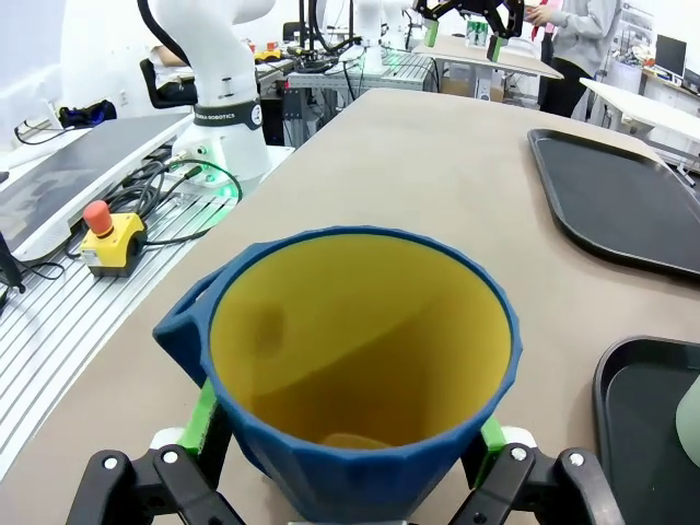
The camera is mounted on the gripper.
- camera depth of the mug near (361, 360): 144 millimeters
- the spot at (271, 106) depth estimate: 2164 millimeters
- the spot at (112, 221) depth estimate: 497 millimeters
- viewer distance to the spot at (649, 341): 211 millimeters
